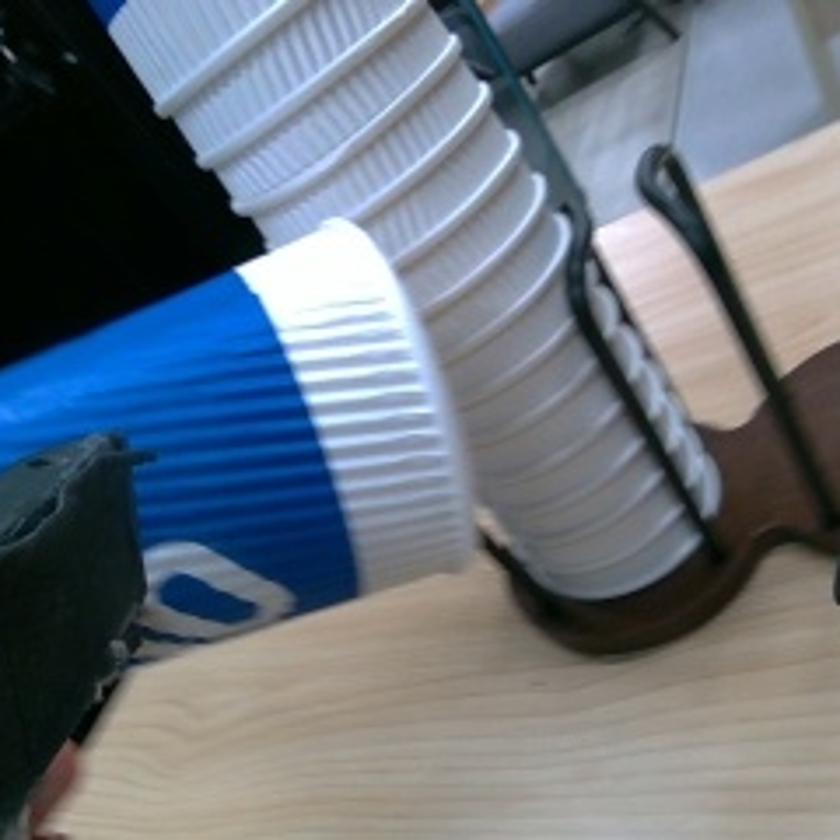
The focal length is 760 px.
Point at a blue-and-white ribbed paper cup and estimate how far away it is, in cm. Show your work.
Location: (260, 379)
Opposite edges: (103, 326), (238, 630)
Span in the image = sqrt((238 - 103)^2 + (630 - 326)^2) = 333 px
Physical span: about 6.1 cm
Depth = focal length * physical span / span in the image = 760 * 6.1 / 333 = 13.9 cm
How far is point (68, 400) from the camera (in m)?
0.127
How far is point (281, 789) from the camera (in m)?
0.316
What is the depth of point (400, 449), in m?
0.131
